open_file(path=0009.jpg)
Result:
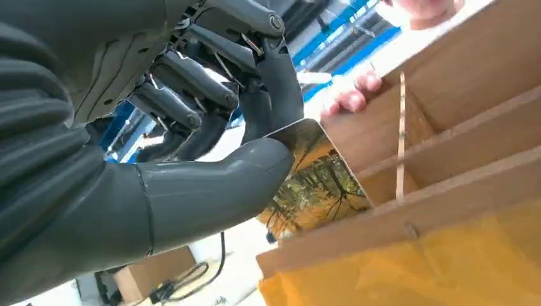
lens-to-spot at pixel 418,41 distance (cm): 67.1
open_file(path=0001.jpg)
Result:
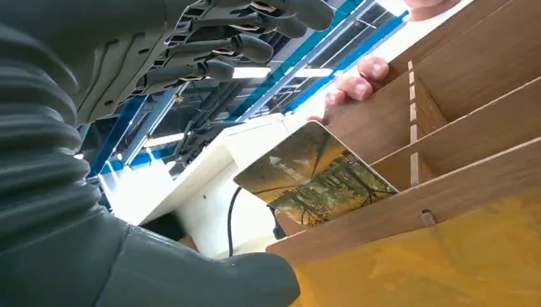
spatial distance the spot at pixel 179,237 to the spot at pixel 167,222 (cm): 7.3
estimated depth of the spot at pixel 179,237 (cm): 106.7
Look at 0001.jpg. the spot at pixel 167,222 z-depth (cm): 107.2
